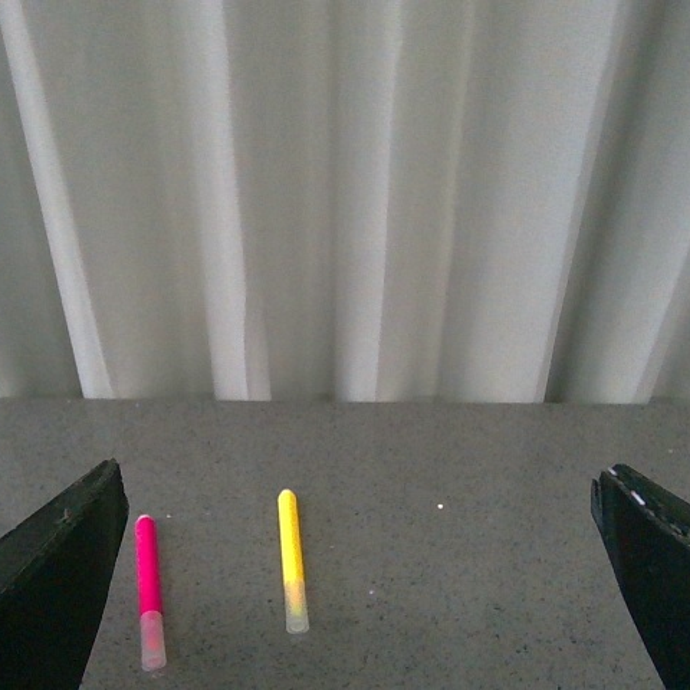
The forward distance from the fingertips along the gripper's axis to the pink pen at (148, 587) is twenty centimetres.
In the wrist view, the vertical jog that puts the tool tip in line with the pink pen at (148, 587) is twenty-nine centimetres down.
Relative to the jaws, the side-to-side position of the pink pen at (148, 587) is twelve centimetres left.
